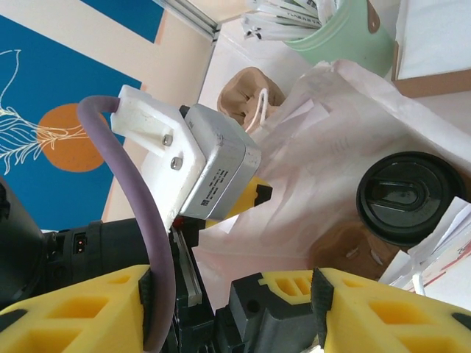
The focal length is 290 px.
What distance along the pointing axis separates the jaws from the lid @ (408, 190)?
Roughly 15.5 cm.
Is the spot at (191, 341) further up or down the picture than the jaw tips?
In the picture, the spot at (191, 341) appears further down.
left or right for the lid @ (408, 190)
Right, I think.
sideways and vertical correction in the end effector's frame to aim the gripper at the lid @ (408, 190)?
Move 15.2 cm right and 5.4 cm down.
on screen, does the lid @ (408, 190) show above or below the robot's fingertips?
The lid @ (408, 190) appears above the robot's fingertips in the picture.
